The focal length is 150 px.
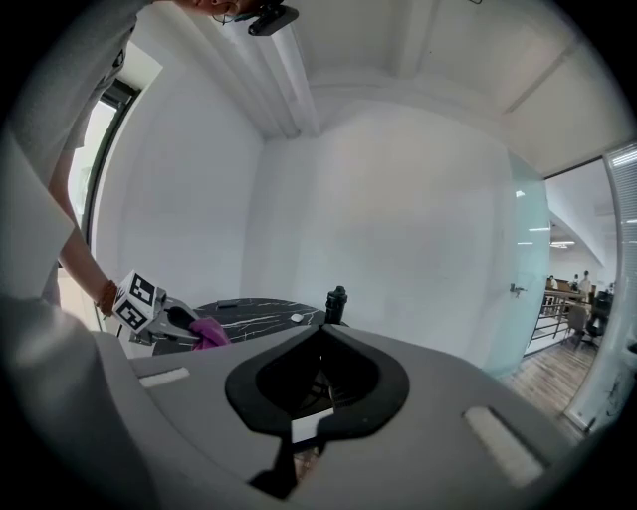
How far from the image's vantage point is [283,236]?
117.1 centimetres

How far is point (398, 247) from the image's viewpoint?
1010mm

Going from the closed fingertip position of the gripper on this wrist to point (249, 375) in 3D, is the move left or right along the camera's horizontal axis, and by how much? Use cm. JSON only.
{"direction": "left", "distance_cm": 2.3}

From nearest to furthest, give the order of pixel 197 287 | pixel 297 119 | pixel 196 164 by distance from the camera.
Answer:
pixel 196 164, pixel 197 287, pixel 297 119

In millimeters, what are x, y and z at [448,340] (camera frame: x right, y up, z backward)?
(1073, -743, -939)

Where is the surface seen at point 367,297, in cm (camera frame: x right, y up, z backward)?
(33.9, -33.0, -105.7)

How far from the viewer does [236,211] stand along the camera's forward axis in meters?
1.076

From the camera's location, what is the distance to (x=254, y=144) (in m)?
1.069

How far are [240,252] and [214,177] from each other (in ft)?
2.100

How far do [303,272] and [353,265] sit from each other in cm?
38.9

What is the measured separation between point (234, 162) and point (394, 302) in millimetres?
1581

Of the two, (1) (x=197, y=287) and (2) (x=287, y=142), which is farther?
(2) (x=287, y=142)

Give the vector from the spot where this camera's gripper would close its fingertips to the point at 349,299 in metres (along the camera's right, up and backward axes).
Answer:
(0.215, -0.295, -0.974)

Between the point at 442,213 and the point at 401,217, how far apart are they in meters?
0.344

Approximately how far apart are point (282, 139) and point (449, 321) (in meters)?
2.135

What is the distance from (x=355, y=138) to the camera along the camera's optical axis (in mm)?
1045

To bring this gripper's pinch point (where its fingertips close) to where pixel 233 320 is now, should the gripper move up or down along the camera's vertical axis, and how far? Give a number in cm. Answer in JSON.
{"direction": "down", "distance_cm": 24.5}

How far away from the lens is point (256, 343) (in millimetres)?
76

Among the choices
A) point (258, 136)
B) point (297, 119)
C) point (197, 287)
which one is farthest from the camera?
point (258, 136)

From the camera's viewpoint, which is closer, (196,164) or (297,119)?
(196,164)

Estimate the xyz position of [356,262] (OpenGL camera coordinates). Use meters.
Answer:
(0.253, -0.070, -1.066)

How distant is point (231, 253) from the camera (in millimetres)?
1102

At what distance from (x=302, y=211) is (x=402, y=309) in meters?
1.075

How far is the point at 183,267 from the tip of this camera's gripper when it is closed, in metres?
0.991

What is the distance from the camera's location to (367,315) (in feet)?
3.475

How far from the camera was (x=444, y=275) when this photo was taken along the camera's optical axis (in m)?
0.951
